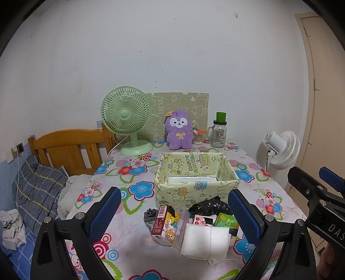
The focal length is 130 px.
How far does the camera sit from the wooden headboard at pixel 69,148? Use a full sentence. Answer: The camera is separated from the wooden headboard at pixel 69,148 by 71.6 centimeters.
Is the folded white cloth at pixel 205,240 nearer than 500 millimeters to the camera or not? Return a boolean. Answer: true
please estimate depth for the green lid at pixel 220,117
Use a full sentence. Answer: In camera coordinates, the green lid at pixel 220,117 has a depth of 62.0 centimeters.
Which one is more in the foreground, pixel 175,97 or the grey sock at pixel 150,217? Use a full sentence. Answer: Of pixel 175,97 and the grey sock at pixel 150,217, nearest the camera position is the grey sock at pixel 150,217.
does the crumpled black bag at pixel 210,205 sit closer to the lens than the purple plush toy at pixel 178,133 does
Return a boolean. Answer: true
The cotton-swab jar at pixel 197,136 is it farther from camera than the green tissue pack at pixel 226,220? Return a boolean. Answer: true
